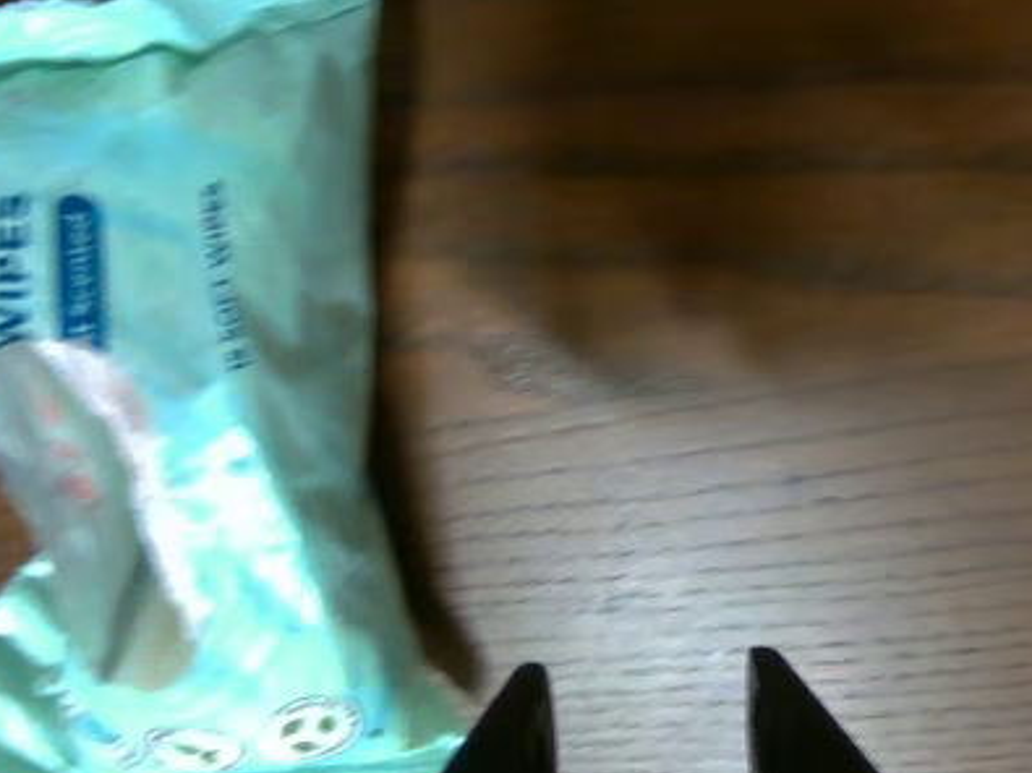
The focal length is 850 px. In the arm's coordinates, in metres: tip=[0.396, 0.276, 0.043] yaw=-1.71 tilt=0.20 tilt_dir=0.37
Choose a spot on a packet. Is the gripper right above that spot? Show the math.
Packet: at (87, 178)
Spot straight below the gripper: (658, 554)
Offset right in the image ≈ -0.079 m
Offset up in the image ≈ 0.061 m
Image right, in the arm's axes = (cos(yaw), sin(yaw)) = (cos(-1.71), sin(-1.71)) = (-0.139, -0.990)
Image up, in the arm's axes = (-sin(yaw), cos(yaw)) = (0.990, -0.139)
Move = offset right · image right + offset up · image up = -0.079 · (-0.139, -0.990) + 0.061 · (0.990, -0.139) = (0.071, 0.070) m
Target = tip + move = (0.396, 0.276) + (0.071, 0.070) = (0.467, 0.346) m
Length of the move = √(0.071² + 0.070²) = 0.100 m
Lined up (within 0.02 m)? 0.100 ≥ 0.02, so no
